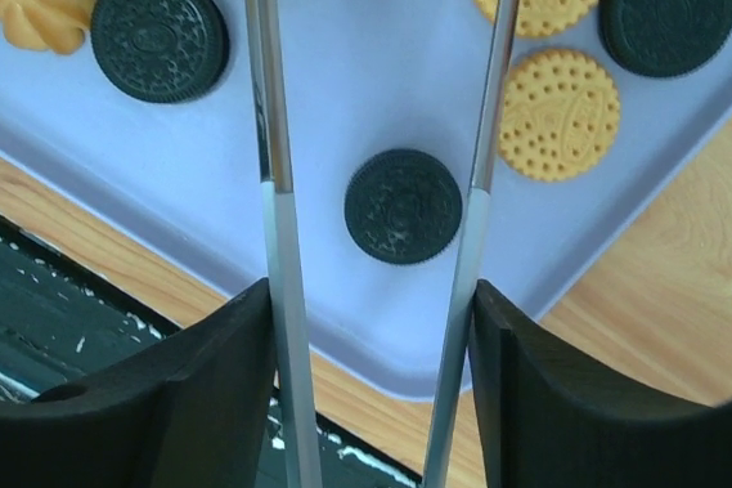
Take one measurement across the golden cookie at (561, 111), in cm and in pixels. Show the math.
Actual size ≈ 4.7 cm
Opposite edges: (552, 180), (569, 50)
Apparent size = √((569 − 552)² + (180 − 50)²) = 131 px
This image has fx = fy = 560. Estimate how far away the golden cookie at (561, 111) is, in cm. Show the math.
Distance from the camera = focal length × actual size ÷ apparent size = 560 × 4.7 ÷ 131 = 20.1 cm
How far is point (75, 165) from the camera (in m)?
0.221
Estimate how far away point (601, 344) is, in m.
0.251
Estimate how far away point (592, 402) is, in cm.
6.9
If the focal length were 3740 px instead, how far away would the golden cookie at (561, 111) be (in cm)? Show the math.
Distance from the camera = focal length × actual size ÷ apparent size = 3740 × 4.7 ÷ 131 = 134.2 cm
